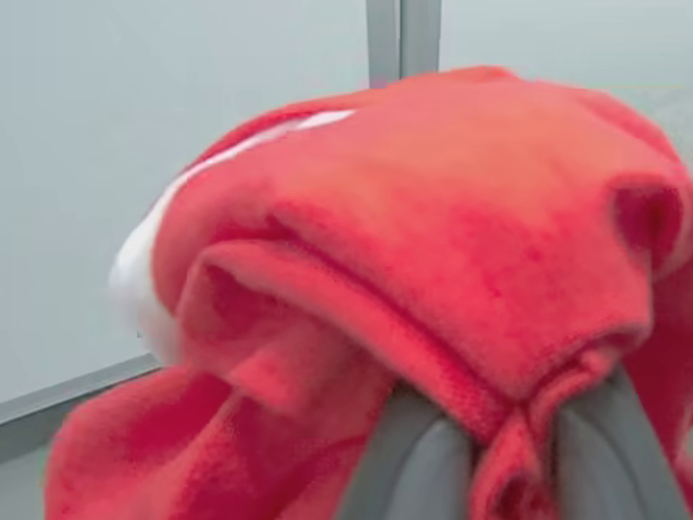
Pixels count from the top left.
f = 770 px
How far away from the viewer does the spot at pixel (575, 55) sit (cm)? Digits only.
83.6
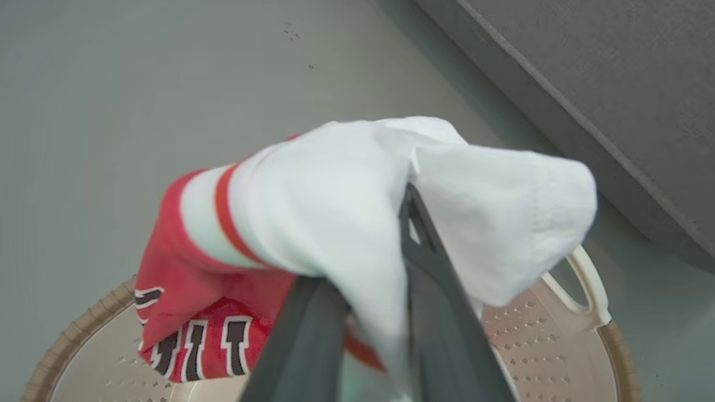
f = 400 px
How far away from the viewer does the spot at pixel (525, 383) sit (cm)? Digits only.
30.7
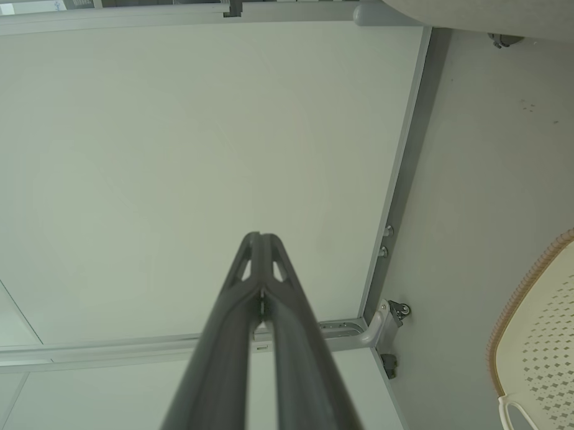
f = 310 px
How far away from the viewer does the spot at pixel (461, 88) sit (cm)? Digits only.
69.6
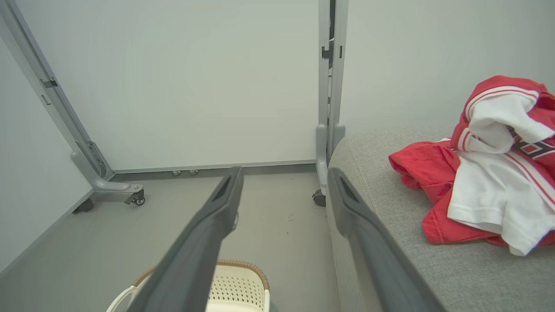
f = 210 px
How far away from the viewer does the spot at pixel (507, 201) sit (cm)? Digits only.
20.8
